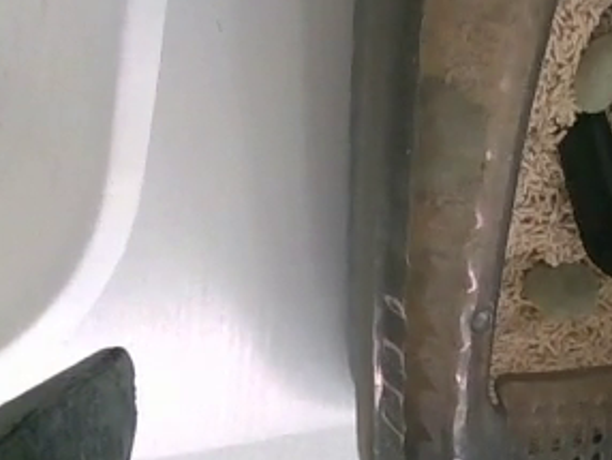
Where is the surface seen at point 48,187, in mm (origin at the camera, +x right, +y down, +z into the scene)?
(-64, -10, 215)

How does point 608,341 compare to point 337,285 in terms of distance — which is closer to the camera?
point 337,285

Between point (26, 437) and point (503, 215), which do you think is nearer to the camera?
point (26, 437)

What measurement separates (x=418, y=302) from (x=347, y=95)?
8.4 cm

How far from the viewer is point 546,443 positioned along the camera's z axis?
279 millimetres

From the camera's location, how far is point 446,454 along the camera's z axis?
0.249 meters

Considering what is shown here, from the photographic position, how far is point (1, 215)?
0.225 meters

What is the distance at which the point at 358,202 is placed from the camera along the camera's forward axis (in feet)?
0.846

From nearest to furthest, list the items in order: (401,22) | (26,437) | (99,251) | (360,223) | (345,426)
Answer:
(26,437), (99,251), (401,22), (360,223), (345,426)

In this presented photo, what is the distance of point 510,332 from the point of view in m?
0.321

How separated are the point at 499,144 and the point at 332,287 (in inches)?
4.50

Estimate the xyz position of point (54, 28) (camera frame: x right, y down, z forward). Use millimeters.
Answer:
(-64, -51, 222)

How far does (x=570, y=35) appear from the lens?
0.277m

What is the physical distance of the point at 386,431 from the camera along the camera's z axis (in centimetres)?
26.0

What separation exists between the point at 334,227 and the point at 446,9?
0.360 ft

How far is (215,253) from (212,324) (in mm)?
26

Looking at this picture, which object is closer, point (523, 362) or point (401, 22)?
point (401, 22)

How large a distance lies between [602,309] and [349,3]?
16.6cm

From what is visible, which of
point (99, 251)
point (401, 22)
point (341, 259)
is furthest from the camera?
point (341, 259)

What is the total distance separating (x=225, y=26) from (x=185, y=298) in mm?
91

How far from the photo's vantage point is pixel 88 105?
19.4 centimetres

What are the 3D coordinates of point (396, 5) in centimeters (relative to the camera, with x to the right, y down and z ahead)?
(2.4, -5.8, 21.7)

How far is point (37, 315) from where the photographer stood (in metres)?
0.189
